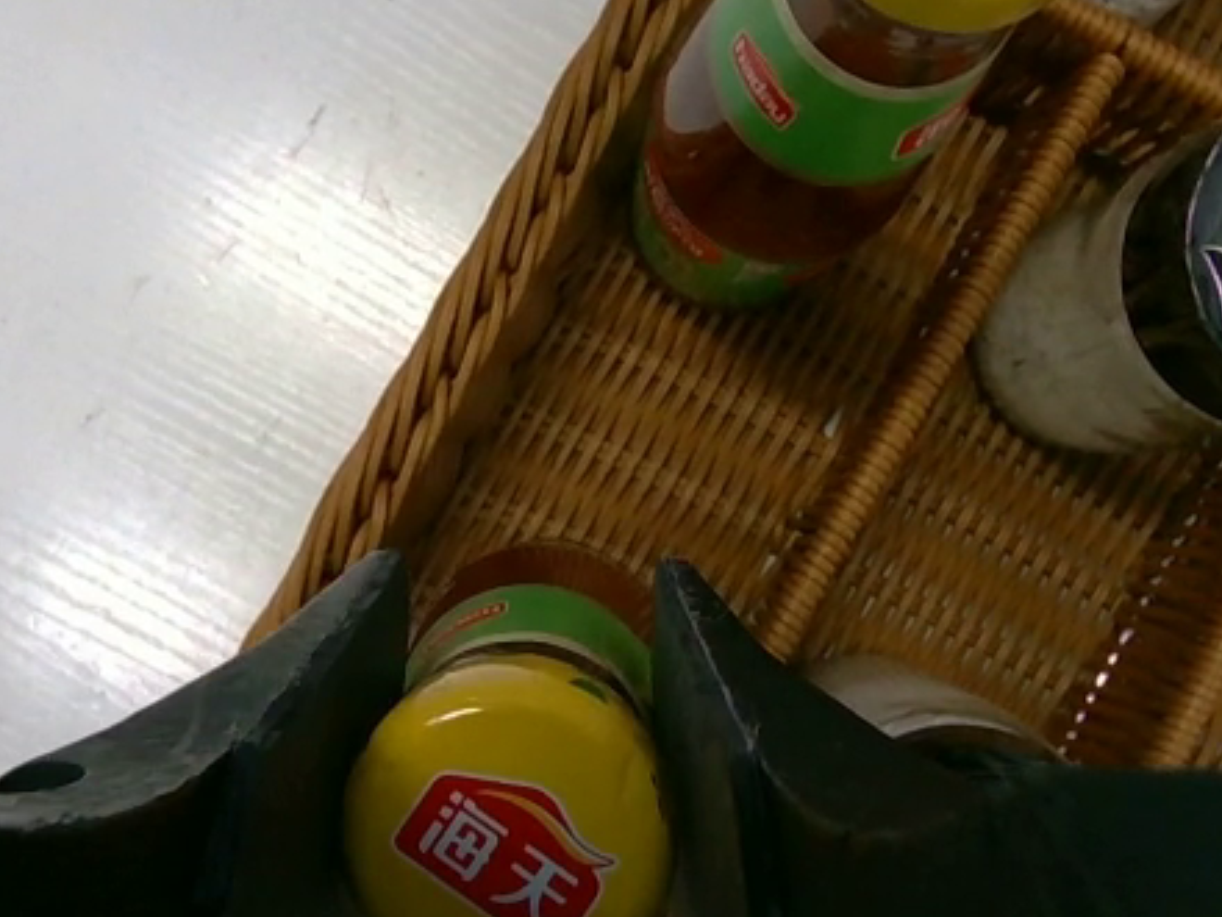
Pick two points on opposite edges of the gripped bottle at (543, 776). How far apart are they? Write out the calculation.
True size: about 3.0 cm
Opposite edges: (349, 794), (654, 767)
Size in the image = sqrt((654 - 349)^2 + (794 - 767)^2) = 306 px
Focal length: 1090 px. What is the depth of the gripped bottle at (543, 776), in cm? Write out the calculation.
Distance from the camera = focal length * true size / size in the image = 1090 * 3.0 / 306 = 10.7 cm
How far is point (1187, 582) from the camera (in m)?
0.264
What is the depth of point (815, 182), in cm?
17.2
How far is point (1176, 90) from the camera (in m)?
0.245
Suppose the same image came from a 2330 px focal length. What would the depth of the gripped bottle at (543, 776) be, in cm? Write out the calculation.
Distance from the camera = focal length * true size / size in the image = 2330 * 3.0 / 306 = 22.8 cm
